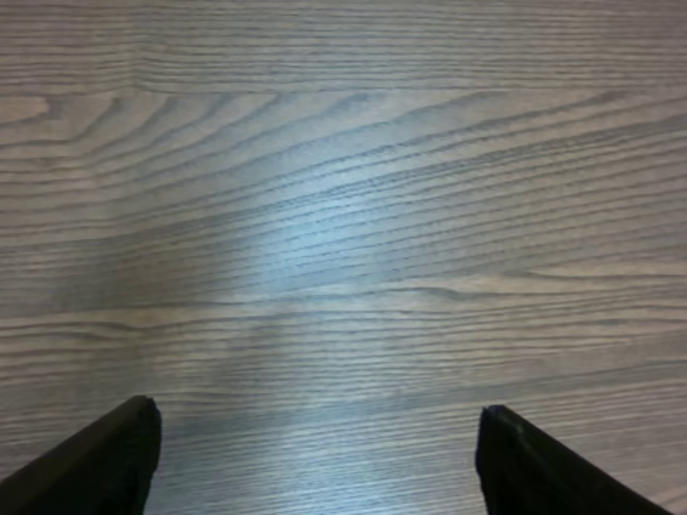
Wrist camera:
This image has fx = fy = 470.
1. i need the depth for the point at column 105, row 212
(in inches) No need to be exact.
10 in.
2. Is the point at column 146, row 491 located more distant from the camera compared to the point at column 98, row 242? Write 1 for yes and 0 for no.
0
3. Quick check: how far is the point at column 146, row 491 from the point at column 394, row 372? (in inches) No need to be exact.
9 in.
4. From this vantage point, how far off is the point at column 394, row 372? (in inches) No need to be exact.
12 in.
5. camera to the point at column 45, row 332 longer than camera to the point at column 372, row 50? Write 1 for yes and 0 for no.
0
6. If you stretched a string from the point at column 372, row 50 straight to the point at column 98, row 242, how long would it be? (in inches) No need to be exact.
8 in.
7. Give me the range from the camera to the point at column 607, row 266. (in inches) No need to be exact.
13 in.
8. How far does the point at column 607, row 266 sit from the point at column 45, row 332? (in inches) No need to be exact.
14 in.
